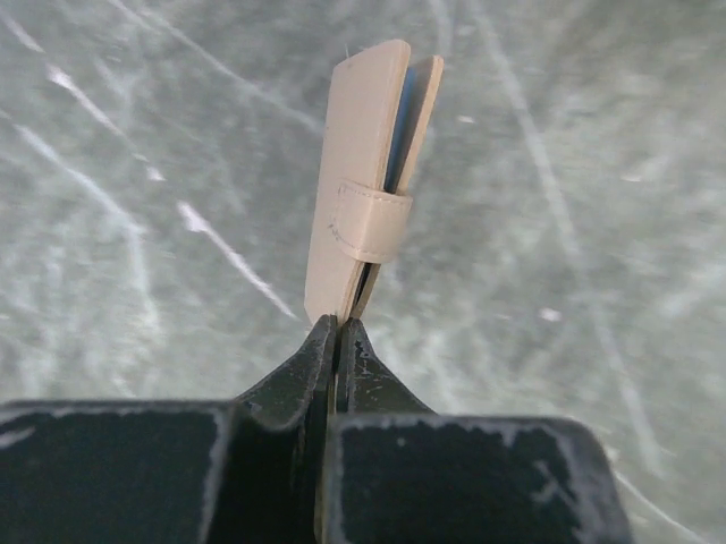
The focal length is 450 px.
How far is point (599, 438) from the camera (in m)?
0.276
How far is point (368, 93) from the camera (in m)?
0.131
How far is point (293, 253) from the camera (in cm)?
27.5
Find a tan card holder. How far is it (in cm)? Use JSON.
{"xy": [381, 96], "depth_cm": 12.6}
